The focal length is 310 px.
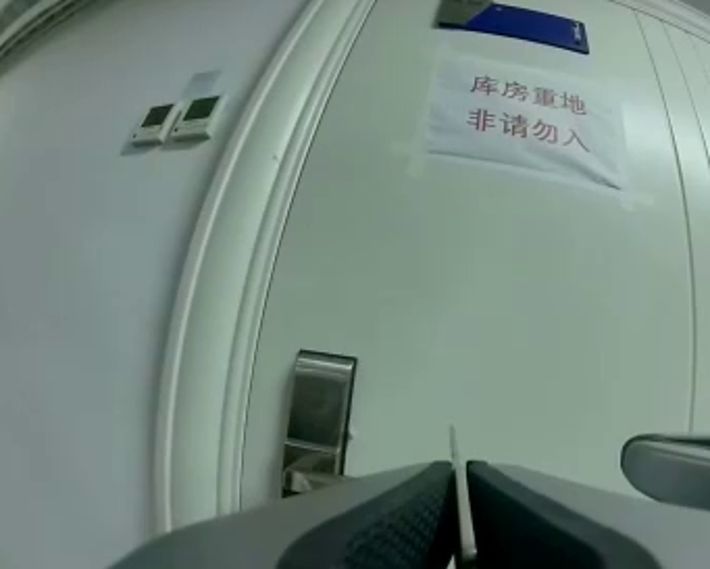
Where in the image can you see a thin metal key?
(457, 451)

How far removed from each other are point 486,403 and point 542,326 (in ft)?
0.367

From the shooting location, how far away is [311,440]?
0.334m

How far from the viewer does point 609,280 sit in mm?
302

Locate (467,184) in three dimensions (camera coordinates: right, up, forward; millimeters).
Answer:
(139, 133, 380)

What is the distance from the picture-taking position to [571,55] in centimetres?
40.3

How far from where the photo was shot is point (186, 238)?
451mm

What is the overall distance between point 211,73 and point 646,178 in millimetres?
772

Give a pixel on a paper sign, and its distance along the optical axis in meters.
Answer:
(525, 121), 0.383 meters

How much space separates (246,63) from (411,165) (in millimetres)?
398

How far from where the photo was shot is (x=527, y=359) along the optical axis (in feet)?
1.007

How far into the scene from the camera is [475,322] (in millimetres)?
334

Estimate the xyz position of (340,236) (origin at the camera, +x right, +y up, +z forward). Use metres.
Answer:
(-0.019, 0.060, 0.402)

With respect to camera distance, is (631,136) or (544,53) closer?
(631,136)

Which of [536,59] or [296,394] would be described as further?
[536,59]

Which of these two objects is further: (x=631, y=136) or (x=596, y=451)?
(x=631, y=136)

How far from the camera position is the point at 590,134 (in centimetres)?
35.7

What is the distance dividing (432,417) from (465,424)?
38mm

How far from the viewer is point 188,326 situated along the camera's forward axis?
39.1cm
